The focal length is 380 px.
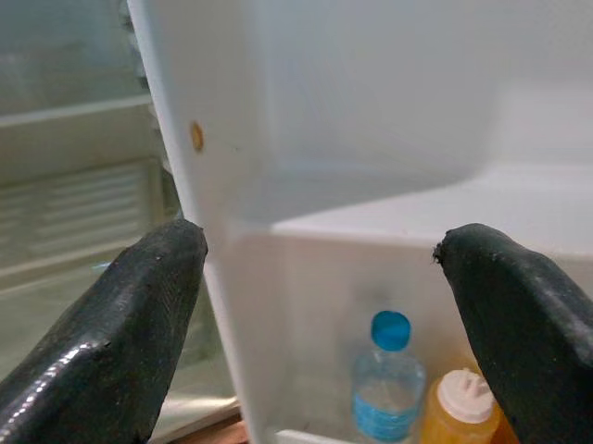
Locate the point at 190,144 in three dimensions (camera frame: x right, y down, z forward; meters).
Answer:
(-0.046, -0.032, 0.161)

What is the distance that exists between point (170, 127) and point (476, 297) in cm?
12.7

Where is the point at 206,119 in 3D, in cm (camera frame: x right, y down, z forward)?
(-3.9, -4.3, 16.5)

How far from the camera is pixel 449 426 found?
25.3 centimetres

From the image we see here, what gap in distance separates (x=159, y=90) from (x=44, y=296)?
38.0 centimetres

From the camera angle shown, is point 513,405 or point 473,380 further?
point 473,380

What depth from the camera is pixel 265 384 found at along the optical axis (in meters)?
0.267

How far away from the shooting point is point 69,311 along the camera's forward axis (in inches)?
2.41

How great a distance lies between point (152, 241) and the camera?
7.9 cm

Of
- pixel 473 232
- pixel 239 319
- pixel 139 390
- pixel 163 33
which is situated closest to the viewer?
pixel 139 390

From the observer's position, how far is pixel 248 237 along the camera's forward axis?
0.188 meters

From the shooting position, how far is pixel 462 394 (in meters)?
0.253

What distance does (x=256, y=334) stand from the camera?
239mm

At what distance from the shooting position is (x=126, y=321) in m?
0.060

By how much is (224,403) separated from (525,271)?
0.505 metres

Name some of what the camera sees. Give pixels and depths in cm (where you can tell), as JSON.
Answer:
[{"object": "white cap", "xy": [460, 407], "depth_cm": 24.9}, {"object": "blue-capped water bottle", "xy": [388, 375]}]

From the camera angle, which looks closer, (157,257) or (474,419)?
(157,257)

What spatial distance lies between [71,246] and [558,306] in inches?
16.90
